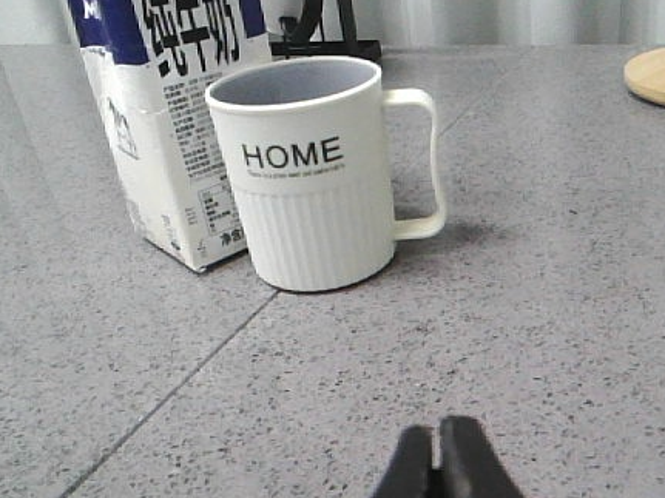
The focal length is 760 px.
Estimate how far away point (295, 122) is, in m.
0.325
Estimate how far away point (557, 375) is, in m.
0.303
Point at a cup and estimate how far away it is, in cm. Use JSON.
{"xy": [300, 122], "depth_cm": 32.5}
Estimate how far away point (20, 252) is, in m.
0.445
